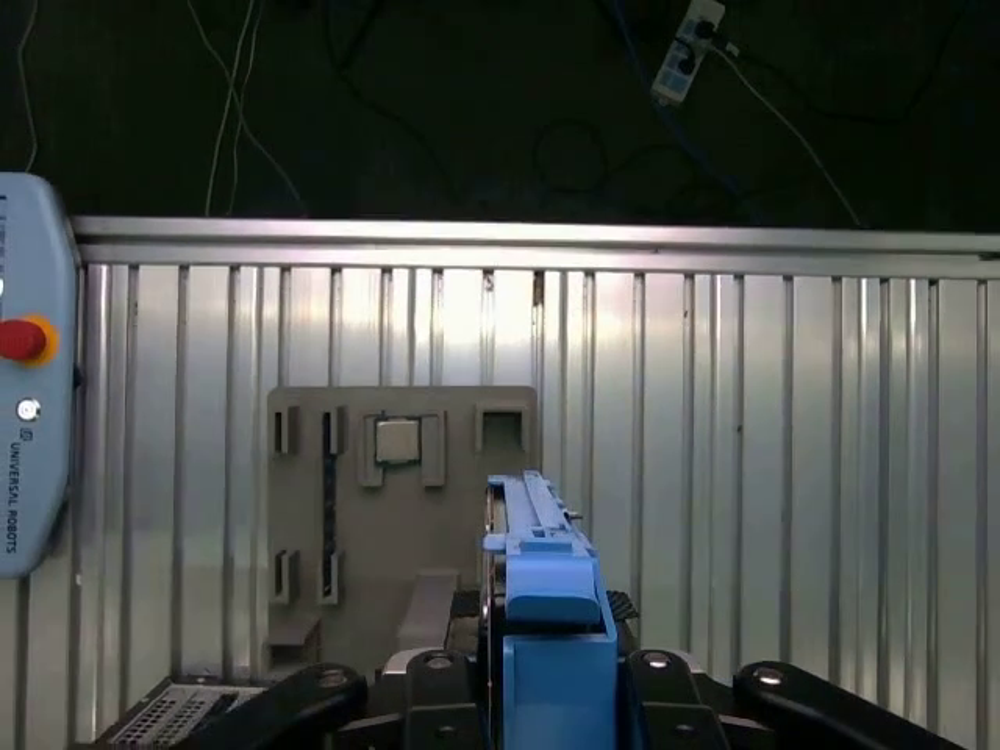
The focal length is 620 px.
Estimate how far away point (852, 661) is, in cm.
49.1
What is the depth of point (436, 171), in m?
1.310
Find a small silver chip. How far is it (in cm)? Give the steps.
Position in the image: (397, 441)
Opposite edges: (397, 417), (397, 464)
Size in pixels = 464 - 417 = 47 px
True size ≈ 3.5 cm
Depth = focal length * true size / size in pixels = 620 * 3.5 / 47 = 46.2 cm
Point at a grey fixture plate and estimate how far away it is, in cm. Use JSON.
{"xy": [469, 539], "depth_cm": 47.7}
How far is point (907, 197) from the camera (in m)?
1.347
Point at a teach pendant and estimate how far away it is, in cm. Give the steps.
Position in the image: (24, 375)
Opposite edges: (39, 177), (39, 560)
Size in pixels = 560 - 177 = 383 px
True size ≈ 28.2 cm
Depth = focal length * true size / size in pixels = 620 * 28.2 / 383 = 45.7 cm
